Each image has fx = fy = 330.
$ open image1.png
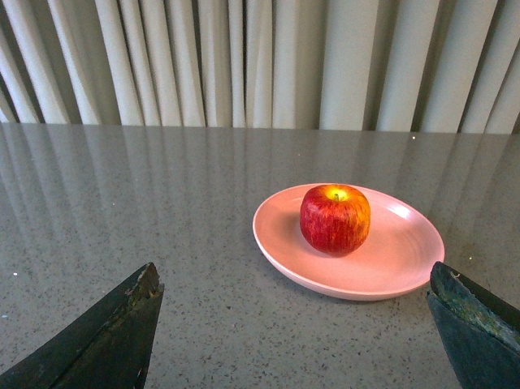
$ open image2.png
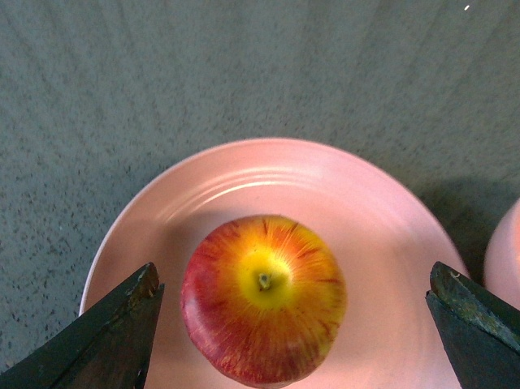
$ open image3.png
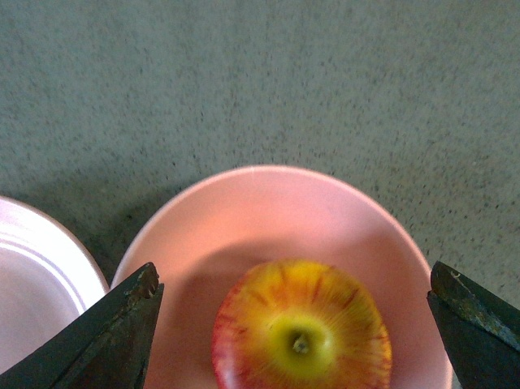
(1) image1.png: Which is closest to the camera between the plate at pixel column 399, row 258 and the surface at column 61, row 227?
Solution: the plate at pixel column 399, row 258
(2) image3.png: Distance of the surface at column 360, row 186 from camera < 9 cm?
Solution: no
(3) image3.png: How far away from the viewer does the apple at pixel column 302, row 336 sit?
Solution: 11.2 cm
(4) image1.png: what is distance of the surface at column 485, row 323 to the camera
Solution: 7.5 cm
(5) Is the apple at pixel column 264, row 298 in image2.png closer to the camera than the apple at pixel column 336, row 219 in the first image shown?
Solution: yes
